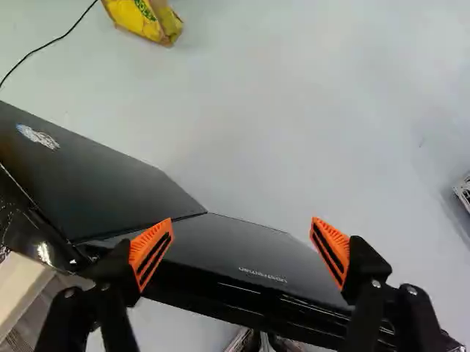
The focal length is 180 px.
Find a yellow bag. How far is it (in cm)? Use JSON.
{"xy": [145, 17], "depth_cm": 98.6}
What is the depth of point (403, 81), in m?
1.084
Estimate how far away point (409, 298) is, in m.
0.097
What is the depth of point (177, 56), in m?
1.121
